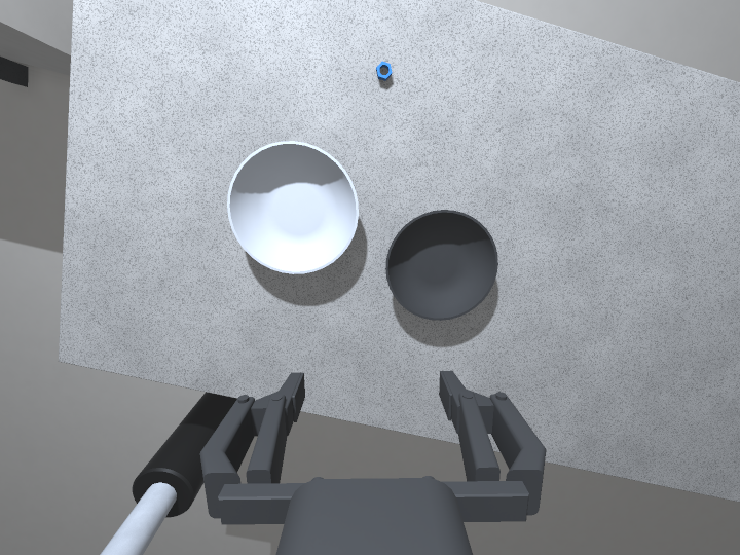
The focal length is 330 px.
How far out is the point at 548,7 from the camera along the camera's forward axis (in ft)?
3.766

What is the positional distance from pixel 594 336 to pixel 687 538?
2193mm

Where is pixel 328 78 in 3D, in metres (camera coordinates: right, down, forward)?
(-0.048, -0.230, 0.387)

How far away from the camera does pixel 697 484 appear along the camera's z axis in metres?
0.532

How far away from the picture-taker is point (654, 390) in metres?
0.490

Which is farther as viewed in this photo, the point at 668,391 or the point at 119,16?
the point at 668,391

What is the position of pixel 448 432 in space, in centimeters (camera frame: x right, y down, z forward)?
(11.8, 23.2, 50.1)

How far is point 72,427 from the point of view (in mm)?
1494

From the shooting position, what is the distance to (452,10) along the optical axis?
14.69 inches

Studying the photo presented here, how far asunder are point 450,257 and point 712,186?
1.120 ft

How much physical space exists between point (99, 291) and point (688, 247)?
779mm

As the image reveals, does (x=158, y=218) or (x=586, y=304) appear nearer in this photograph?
(x=158, y=218)

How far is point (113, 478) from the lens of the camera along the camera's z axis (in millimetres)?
1562

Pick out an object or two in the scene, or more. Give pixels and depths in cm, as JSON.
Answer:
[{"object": "nut", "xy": [383, 66], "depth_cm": 38.1}, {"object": "bowl", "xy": [442, 264], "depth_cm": 43.6}]

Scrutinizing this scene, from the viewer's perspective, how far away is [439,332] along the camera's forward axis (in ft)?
1.519

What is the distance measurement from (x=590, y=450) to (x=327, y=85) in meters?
0.636

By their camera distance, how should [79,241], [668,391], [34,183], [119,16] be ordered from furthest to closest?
1. [34,183]
2. [668,391]
3. [79,241]
4. [119,16]

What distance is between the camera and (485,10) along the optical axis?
0.374m
